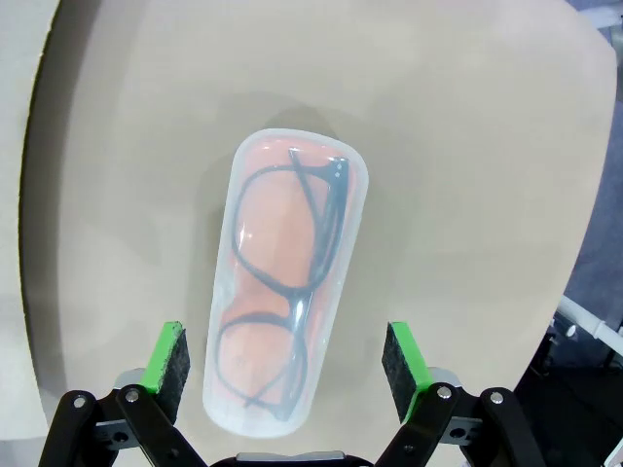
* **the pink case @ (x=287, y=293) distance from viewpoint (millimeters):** 184
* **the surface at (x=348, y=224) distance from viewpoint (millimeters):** 178
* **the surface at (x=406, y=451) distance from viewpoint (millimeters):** 76
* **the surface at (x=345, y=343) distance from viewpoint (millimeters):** 199
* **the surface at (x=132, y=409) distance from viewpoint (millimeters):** 83
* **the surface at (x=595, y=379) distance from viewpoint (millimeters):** 1200
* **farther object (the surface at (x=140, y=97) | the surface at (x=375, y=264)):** surface at (x=375, y=264)
